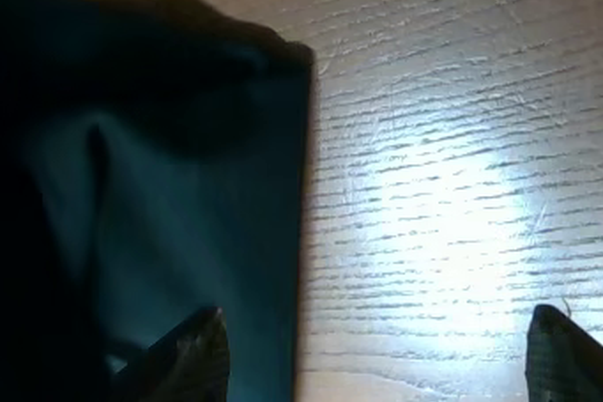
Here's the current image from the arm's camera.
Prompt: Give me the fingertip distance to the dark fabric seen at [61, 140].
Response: 7.1 in

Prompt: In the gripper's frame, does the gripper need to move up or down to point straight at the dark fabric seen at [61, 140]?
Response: down

